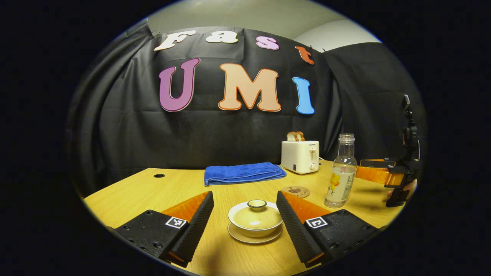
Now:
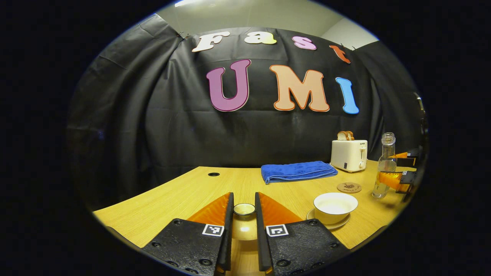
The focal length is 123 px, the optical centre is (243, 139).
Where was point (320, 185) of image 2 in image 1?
[261, 189]
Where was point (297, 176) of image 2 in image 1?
[239, 179]
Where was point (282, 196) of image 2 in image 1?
[216, 200]
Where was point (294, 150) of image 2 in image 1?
[240, 150]
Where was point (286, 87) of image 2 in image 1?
[234, 86]
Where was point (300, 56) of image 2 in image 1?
[257, 55]
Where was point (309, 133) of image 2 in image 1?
[256, 133]
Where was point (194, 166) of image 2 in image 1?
[144, 167]
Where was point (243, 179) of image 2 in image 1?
[185, 180]
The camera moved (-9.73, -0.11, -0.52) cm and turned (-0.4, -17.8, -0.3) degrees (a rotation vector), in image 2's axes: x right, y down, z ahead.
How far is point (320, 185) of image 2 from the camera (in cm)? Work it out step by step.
Match in image 1: (261, 189)
Lens distortion: too large to triangulate
Estimated depth ≈ 34.6 cm
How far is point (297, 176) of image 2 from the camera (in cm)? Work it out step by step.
Match in image 1: (239, 179)
Lens distortion: too large to triangulate
Estimated depth ≈ 45.2 cm
